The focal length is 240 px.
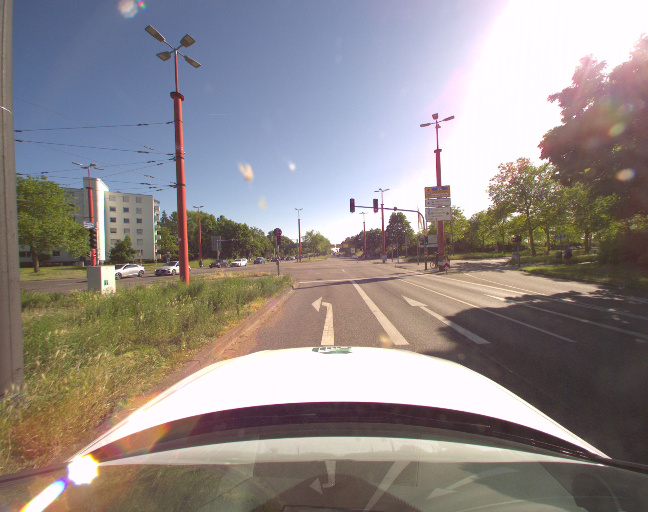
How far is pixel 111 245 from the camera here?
6152 cm

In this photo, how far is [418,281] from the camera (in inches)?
514

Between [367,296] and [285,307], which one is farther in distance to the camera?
[367,296]

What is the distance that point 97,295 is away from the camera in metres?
8.64

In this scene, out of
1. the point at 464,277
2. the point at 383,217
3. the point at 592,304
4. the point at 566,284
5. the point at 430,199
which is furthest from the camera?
the point at 383,217

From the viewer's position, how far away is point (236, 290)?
6773 mm

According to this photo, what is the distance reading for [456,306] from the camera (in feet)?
22.8

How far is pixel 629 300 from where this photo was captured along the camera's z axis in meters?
7.40

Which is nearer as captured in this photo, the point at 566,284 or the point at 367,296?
the point at 367,296

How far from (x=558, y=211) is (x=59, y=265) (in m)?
90.0

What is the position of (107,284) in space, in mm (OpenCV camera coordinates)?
(-16479, 2208, 18085)

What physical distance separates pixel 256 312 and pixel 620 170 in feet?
52.8

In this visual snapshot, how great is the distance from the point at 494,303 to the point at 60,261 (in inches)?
3295

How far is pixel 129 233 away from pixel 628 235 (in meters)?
85.2

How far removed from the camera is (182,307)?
5.62 metres

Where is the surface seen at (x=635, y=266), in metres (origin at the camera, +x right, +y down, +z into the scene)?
(15.64, 0.61, 12.35)

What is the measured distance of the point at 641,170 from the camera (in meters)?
9.83

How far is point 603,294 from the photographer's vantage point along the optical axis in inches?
328

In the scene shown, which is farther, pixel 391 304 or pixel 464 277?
pixel 464 277

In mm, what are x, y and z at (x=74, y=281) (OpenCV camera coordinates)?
(-24497, 2556, 23418)

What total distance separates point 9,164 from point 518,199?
42270 mm

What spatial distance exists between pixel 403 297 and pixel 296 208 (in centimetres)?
5163

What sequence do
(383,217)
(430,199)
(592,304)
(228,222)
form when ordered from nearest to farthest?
(592,304) → (430,199) → (383,217) → (228,222)
